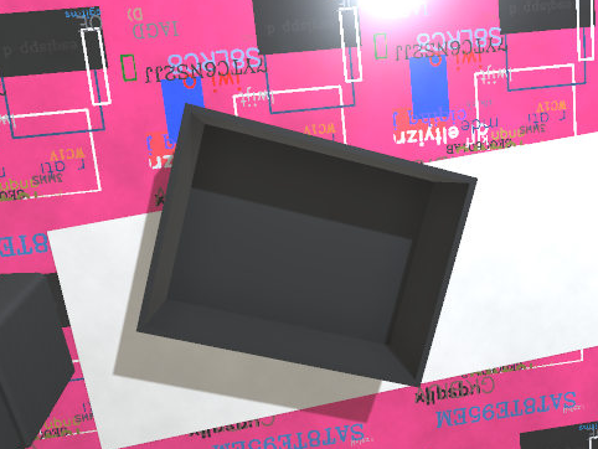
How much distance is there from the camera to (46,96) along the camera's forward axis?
16.74 inches

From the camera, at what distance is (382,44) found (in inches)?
17.47

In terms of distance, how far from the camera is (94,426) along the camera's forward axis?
466 millimetres

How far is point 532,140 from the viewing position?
18.40 inches

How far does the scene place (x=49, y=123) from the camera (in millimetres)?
428

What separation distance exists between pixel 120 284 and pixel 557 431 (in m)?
0.521

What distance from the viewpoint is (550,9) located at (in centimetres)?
45.3

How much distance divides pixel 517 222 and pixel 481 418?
22.8 centimetres

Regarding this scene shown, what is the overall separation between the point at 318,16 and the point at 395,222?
0.223 meters

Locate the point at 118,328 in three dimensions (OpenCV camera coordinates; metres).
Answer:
(-0.187, 0.107, 0.454)

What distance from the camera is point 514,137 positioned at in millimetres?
465

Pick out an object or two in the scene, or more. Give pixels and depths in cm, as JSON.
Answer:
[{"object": "bin", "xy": [303, 248], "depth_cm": 45.6}]

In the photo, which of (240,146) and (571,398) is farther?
(571,398)

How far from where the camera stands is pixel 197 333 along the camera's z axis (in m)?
0.383

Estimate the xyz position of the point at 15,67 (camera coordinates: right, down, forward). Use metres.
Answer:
(-0.272, -0.150, 0.420)

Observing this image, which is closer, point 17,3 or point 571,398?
point 17,3

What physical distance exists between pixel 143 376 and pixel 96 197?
7.57 inches

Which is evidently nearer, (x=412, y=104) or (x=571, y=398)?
(x=412, y=104)
